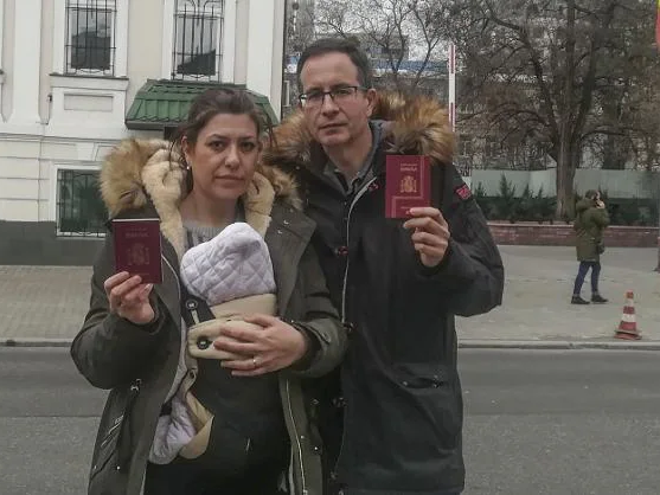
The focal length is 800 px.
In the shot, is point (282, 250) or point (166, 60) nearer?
point (282, 250)

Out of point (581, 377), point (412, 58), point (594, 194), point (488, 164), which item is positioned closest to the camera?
point (581, 377)

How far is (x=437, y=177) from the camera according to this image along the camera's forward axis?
2307 mm

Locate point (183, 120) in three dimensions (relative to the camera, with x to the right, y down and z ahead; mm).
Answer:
(-435, -377, 2374)

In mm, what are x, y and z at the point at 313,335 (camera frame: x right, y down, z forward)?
(-45, 237, 2158)

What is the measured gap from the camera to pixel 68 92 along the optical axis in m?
15.7

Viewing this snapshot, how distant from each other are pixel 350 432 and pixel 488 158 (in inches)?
1794

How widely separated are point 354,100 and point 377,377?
31.6 inches

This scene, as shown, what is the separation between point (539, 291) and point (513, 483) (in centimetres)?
1070

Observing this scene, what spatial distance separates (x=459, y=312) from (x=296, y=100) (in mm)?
857

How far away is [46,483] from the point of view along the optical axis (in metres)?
4.81

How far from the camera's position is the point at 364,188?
233 centimetres

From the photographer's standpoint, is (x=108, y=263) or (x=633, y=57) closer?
(x=108, y=263)

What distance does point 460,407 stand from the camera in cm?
242

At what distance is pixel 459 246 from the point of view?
222 centimetres

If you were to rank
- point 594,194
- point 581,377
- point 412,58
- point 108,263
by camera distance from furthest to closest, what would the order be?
point 412,58 > point 594,194 > point 581,377 > point 108,263

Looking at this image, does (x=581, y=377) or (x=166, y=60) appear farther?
(x=166, y=60)

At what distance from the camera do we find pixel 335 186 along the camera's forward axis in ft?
7.83

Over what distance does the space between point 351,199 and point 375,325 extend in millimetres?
372

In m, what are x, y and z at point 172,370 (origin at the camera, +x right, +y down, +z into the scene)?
(-0.42, 0.32, 2.12)

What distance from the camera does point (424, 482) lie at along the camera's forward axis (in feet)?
7.57

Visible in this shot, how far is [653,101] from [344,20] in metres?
15.2

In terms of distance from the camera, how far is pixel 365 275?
2314 mm
